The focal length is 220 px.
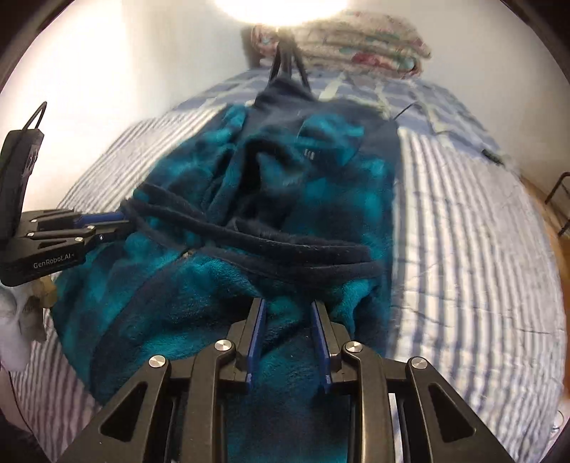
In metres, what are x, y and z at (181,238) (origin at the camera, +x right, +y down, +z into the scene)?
(-0.080, -0.007, 0.156)

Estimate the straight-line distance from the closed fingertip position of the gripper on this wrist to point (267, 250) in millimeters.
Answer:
36

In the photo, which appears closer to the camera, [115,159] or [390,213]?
[390,213]

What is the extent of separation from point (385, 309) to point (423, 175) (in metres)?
0.225

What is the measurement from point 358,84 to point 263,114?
487 mm

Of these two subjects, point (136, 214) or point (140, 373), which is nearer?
point (140, 373)

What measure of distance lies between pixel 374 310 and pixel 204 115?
47.3 centimetres

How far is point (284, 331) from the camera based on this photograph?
0.372 feet

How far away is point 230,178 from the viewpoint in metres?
0.177

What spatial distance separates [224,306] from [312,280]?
0.054 m

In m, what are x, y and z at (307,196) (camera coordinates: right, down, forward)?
(0.018, -0.041, 0.170)

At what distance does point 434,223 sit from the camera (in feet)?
0.644

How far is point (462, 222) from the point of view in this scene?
0.654 feet

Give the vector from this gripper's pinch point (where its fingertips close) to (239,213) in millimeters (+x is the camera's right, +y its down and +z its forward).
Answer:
(-37, -63, 39)

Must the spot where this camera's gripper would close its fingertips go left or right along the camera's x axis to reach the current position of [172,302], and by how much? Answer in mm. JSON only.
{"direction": "left", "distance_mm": 70}

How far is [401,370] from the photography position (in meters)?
0.063

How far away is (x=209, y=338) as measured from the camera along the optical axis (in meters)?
0.117

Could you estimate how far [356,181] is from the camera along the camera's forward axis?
18.3cm

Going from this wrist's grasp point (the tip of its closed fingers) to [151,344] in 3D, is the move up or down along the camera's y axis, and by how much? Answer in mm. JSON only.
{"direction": "down", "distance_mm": 25}

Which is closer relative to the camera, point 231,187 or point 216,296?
point 216,296

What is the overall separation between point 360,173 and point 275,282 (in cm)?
13.5

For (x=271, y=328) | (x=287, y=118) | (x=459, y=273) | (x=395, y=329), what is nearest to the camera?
(x=271, y=328)

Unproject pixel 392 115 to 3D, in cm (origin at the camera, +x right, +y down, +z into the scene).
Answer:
(24.7, -30.5, 39.0)

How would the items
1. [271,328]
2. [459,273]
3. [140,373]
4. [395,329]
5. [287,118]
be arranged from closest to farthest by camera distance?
[140,373]
[271,328]
[395,329]
[459,273]
[287,118]

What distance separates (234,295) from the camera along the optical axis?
12.2 cm

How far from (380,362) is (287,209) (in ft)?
0.412

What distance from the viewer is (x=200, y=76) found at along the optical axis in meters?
0.541
